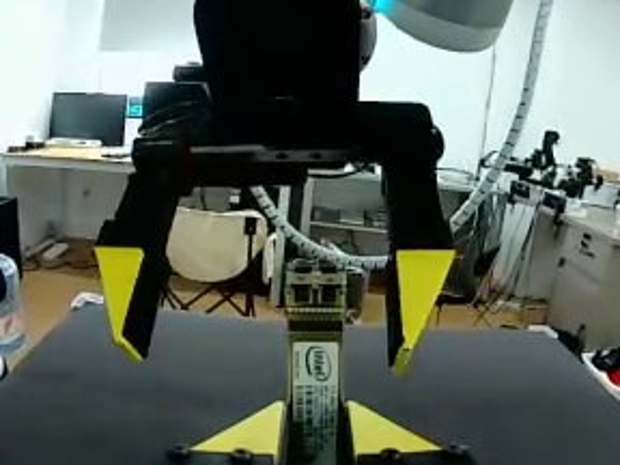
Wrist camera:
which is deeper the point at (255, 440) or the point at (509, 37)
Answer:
the point at (509, 37)
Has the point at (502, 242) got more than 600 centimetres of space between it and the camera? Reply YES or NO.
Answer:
NO
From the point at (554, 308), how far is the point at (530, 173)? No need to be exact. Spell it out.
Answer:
seventy-four centimetres
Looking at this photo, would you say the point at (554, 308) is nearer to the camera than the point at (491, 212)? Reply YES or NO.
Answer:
YES
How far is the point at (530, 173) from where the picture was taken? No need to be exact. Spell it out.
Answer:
two hundred twenty centimetres
